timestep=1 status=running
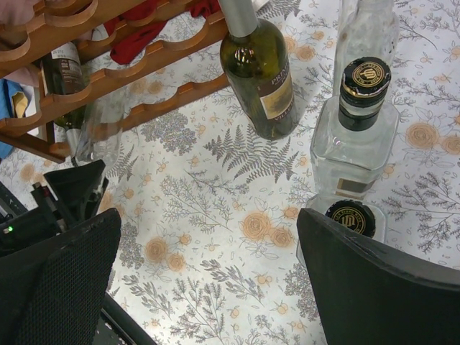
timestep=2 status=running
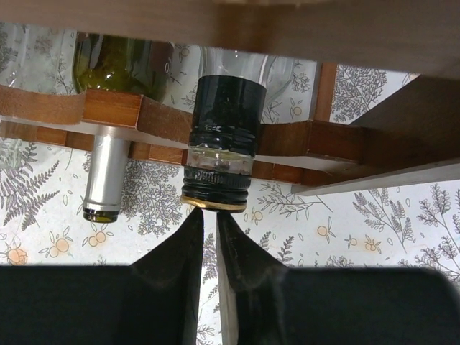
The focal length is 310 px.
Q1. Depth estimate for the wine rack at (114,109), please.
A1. 5.1 inches

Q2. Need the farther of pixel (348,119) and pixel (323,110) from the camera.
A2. pixel (348,119)

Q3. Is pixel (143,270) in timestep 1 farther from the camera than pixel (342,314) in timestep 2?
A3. yes

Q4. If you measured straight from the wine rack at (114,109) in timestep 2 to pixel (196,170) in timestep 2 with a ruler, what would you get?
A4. 1.7 inches

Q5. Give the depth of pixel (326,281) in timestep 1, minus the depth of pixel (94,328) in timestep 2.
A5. 3.3 inches

